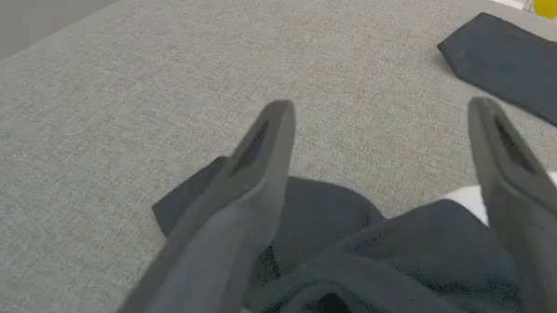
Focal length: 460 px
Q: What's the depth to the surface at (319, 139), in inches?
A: 9.7 in.
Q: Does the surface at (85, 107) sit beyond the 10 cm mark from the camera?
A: Yes.
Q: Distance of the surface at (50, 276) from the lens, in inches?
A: 7.9 in.
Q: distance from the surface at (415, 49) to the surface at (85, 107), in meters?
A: 0.209 m.
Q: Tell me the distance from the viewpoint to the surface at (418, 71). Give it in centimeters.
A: 28.7 cm.
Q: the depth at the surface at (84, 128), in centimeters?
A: 25.7 cm.
